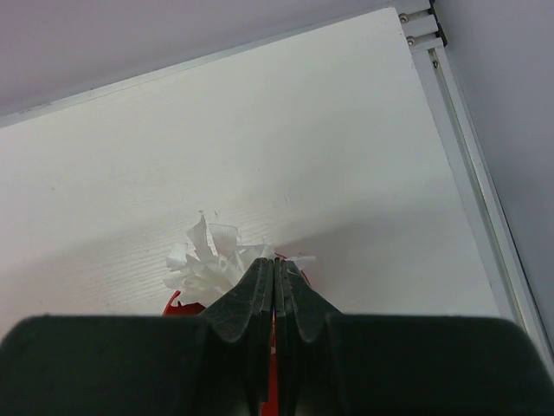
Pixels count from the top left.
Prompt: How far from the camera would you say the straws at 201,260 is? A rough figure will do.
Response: Around 15 centimetres.

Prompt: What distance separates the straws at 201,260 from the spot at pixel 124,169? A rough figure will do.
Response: I'd say 28 centimetres.

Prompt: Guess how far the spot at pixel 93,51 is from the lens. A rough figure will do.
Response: Roughly 34 centimetres from the viewpoint.

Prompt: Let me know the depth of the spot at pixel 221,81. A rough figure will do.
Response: Looks like 39 centimetres.

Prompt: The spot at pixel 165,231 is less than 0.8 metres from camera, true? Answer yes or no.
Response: Yes

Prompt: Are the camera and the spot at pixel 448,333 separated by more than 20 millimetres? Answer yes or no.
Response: Yes

